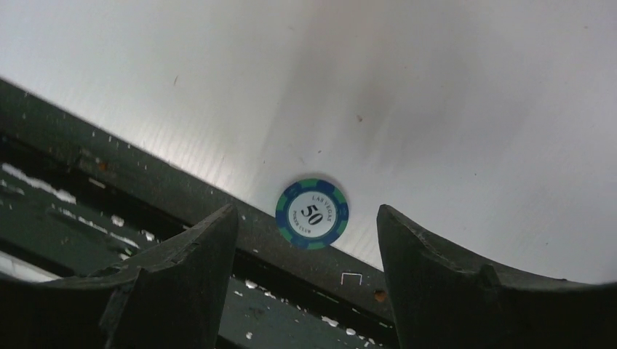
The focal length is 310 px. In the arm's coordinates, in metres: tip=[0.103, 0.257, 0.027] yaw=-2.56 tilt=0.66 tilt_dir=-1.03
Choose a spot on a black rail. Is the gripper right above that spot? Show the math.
Black rail: pixel (73, 189)
Going straight down, the gripper lands at: (307, 196)
Gap right in the image ≈ -0.129 m
Gap up in the image ≈ 0.004 m
Image right, in the arm's axes = (cos(yaw), sin(yaw)) = (cos(-2.56), sin(-2.56)) = (-0.836, -0.549)
Image up, in the arm's axes = (-sin(yaw), cos(yaw)) = (0.549, -0.836)
Move = gap right × image right + gap up × image up = -0.129 × (-0.836, -0.549) + 0.004 × (0.549, -0.836) = (0.110, 0.067) m
Goal = tip + move = (0.103, 0.257) + (0.110, 0.067) = (0.213, 0.324) m
Distance to move = √(0.110² + 0.067²) = 0.129 m
Lined up (within 0.02 m)? 0.129 ≥ 0.02, so no
